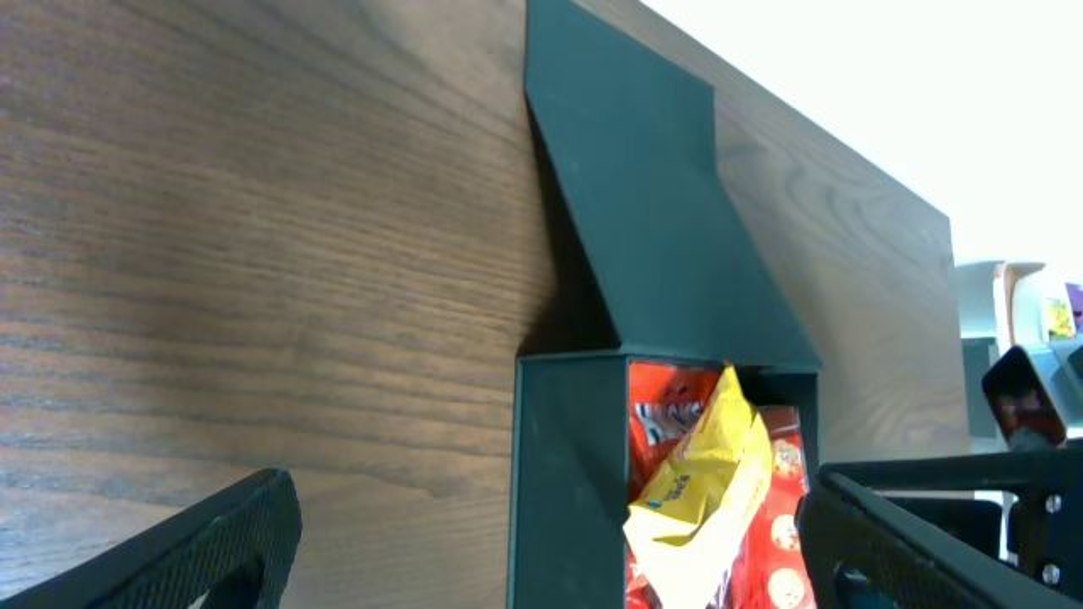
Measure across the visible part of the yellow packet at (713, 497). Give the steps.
Actual size ≈ 5.0 cm
Edges: (664, 463), (749, 522)
Size in pixels = √((749 - 664)² + (522 - 463)²) = 103 px
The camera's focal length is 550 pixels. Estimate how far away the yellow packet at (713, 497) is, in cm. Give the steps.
Depth = focal length · actual size / size in pixels = 550 · 5.0 / 103 = 26.7 cm
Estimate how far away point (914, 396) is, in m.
0.721
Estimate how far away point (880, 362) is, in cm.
65.5
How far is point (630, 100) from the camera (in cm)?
40.0
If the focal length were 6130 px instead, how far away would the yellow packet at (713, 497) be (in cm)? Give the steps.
Depth = focal length · actual size / size in pixels = 6130 · 5.0 / 103 = 297.6 cm
